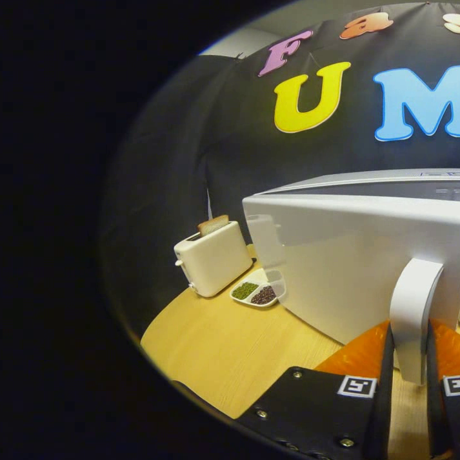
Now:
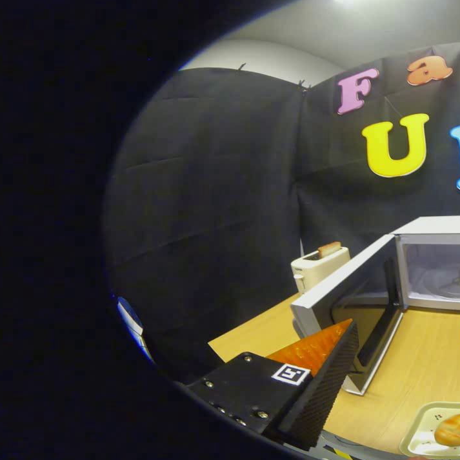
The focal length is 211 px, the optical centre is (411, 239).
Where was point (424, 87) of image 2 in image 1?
[356, 39]
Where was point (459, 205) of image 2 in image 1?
[377, 160]
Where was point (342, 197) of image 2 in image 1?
[245, 164]
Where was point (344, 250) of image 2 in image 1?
[232, 225]
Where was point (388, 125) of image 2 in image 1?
[303, 77]
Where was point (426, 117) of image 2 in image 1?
[347, 65]
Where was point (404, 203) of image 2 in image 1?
[310, 162]
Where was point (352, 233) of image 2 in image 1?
hidden
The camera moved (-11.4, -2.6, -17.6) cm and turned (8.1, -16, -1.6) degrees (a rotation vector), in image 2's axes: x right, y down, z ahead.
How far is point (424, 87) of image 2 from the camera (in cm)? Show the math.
Same point in image 1: (356, 39)
Lens distortion: too large to triangulate
Estimated depth: about 69.6 cm
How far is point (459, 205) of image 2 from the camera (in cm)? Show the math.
Same point in image 1: (377, 160)
Lens distortion: too large to triangulate
Estimated depth: about 78.0 cm
